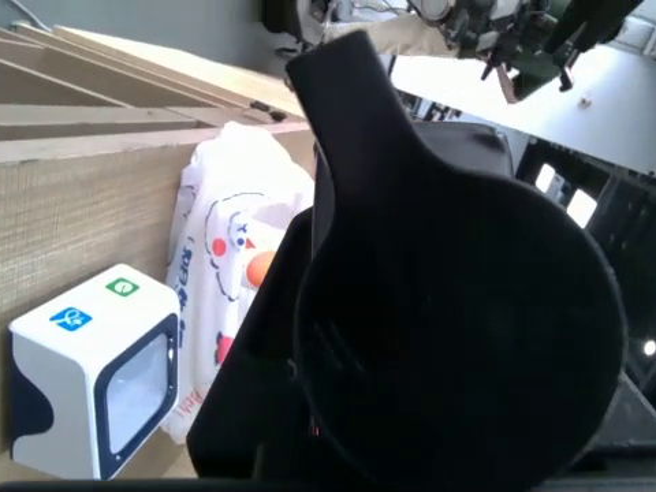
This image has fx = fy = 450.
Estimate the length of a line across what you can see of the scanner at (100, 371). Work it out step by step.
Physical span ≈ 11.0 cm
Opposite edges: (7, 371), (176, 371)
Span in the image = 176 - 7 = 169 px
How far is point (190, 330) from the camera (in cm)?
38.2
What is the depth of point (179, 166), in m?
0.369
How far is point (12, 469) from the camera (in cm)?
30.7
